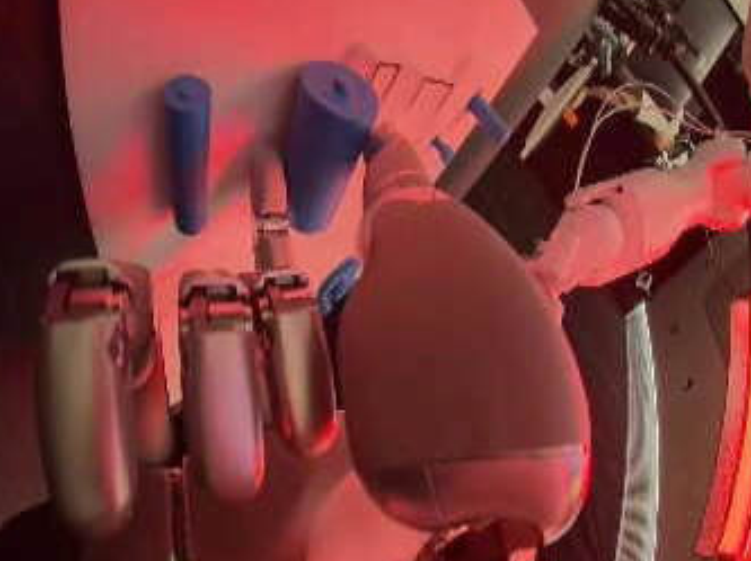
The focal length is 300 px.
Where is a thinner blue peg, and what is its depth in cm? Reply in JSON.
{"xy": [188, 145], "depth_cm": 8.4}
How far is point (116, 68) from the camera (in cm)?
6.6
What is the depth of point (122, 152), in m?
0.08
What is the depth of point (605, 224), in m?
0.32
